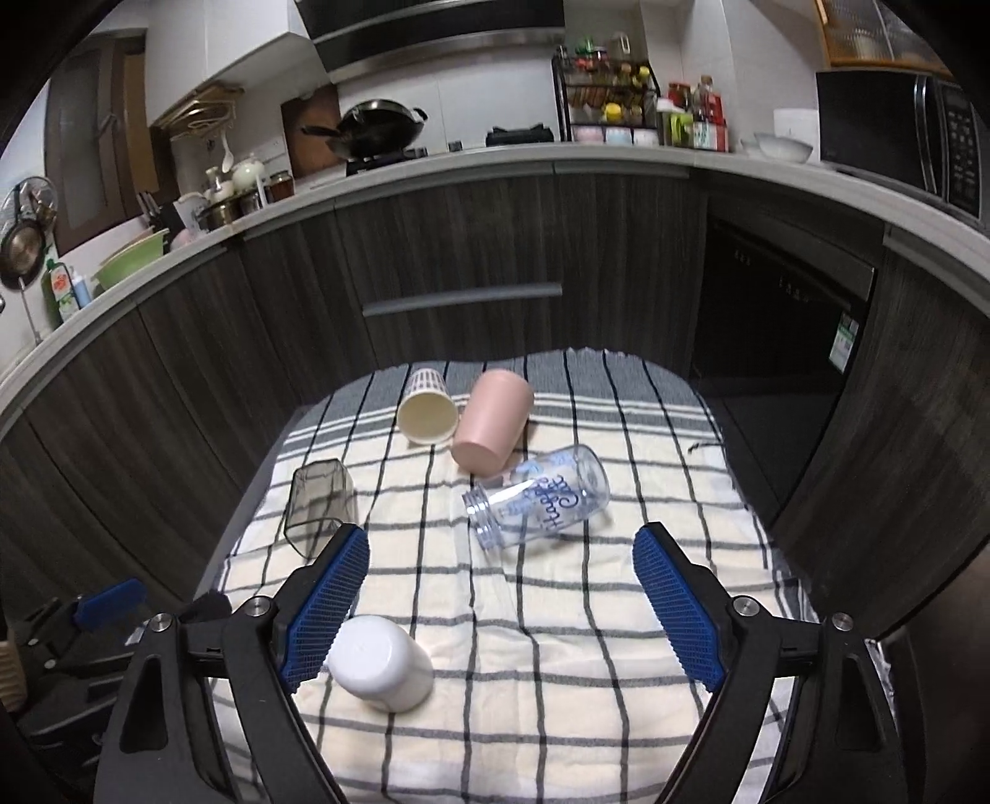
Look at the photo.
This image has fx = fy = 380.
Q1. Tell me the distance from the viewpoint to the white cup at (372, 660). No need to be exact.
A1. 205 mm.

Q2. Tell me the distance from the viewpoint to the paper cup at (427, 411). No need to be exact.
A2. 444 mm.

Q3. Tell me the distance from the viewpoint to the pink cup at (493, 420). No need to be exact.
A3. 398 mm.

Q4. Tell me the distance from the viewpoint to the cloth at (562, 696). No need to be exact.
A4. 227 mm.

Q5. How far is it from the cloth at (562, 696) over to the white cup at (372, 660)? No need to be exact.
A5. 138 mm.

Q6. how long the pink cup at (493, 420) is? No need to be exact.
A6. 121 mm.

